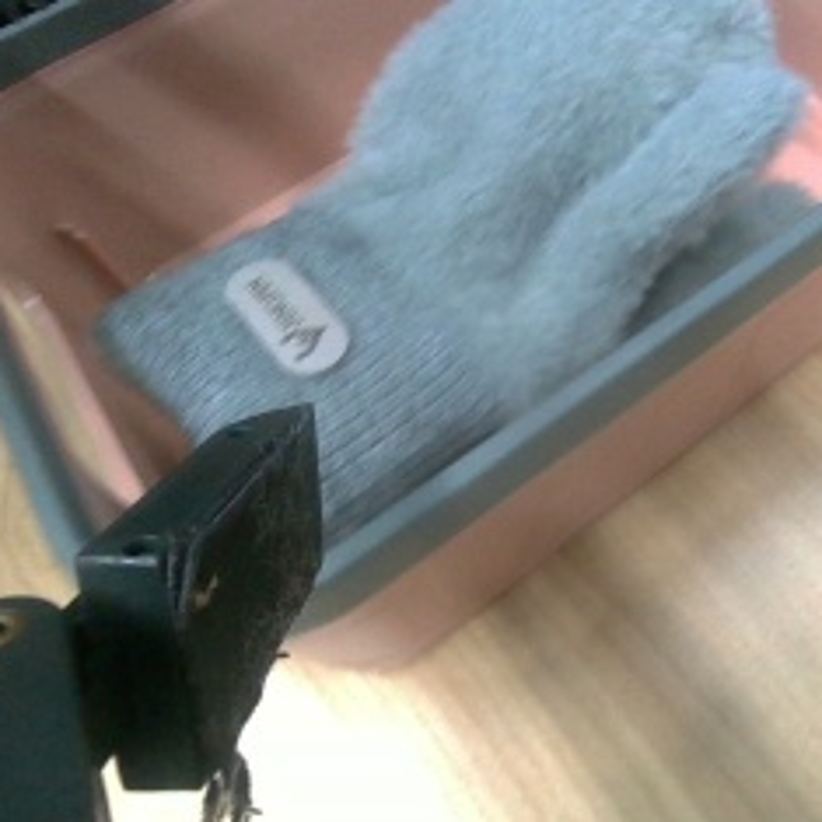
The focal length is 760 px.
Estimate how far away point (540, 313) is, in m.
0.17
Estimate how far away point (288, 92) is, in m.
0.27
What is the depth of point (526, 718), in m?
0.19
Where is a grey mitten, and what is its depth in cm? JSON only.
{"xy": [571, 120], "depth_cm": 18.6}
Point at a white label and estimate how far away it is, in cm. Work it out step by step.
Pixel: (278, 306)
Endpoints: (259, 341), (315, 293)
Apparent size = sqrt((315 - 259)^2 + (341 - 293)^2) = 74 px
Physical size ≈ 1.6 cm
Depth = focal length * physical size / apparent size = 760 * 1.6 / 74 = 16.4 cm
